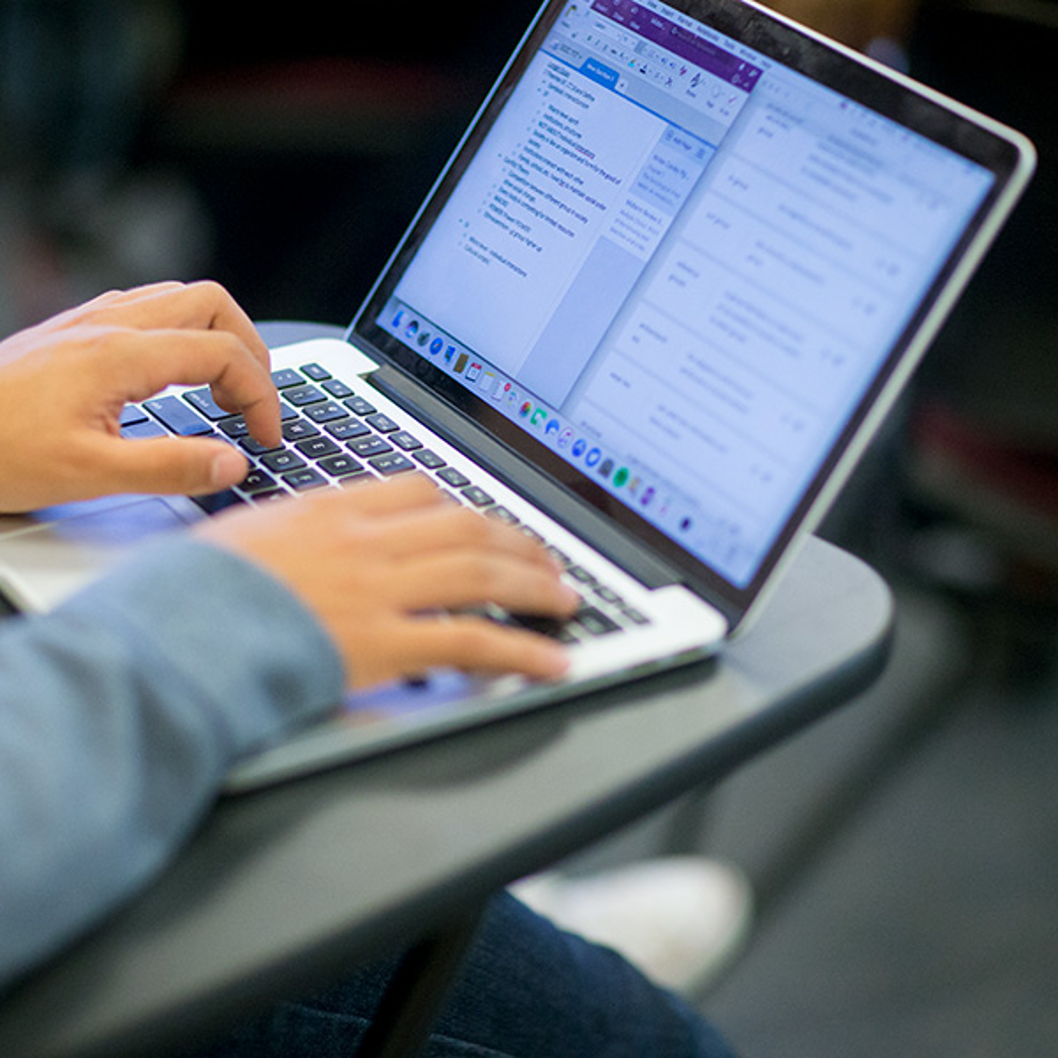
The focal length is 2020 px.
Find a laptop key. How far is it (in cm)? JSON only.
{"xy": [177, 417], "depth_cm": 80.2}
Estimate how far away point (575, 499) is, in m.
0.774
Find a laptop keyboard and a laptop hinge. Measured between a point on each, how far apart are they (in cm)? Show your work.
Laptop keyboard: pixel (348, 459), depth ~ 78.5 cm
Laptop hinge: pixel (528, 480), depth ~ 78.8 cm
Difference in the image plane ~ 7.0 cm
Depth difference = 78.8 - 78.5 = 0.3 cm
Total distance = sqrt(difference in the image plane**2 + depth difference**2) = sqrt(7.0**2 + 0.3**2) = 7.0 cm
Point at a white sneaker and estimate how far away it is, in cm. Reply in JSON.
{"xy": [655, 916], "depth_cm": 119.4}
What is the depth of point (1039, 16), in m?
1.256
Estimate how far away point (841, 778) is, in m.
1.449
